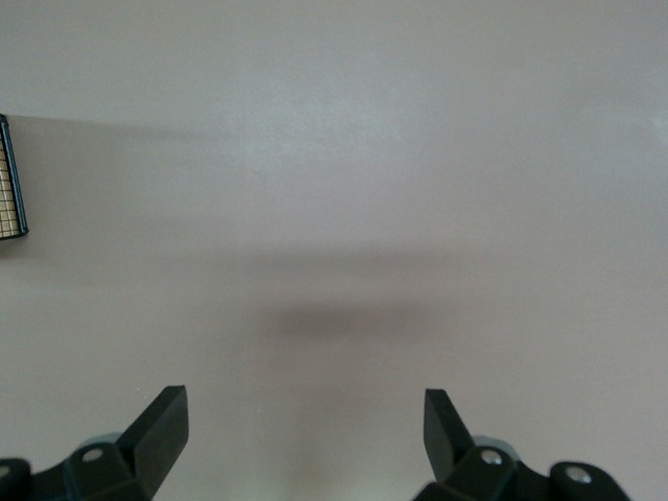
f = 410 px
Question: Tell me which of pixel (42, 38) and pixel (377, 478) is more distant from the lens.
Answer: pixel (377, 478)

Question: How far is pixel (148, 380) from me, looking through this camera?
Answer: 58.1 cm.

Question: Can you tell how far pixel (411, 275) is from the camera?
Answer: The depth is 56.5 cm.

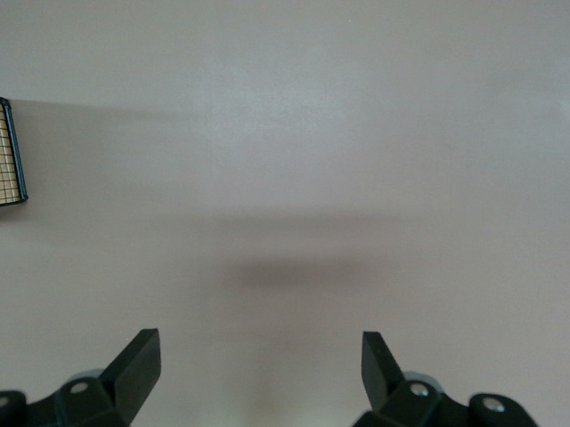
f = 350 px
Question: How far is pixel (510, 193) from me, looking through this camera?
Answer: 55.6 cm.

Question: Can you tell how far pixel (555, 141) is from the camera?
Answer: The depth is 54.2 cm.

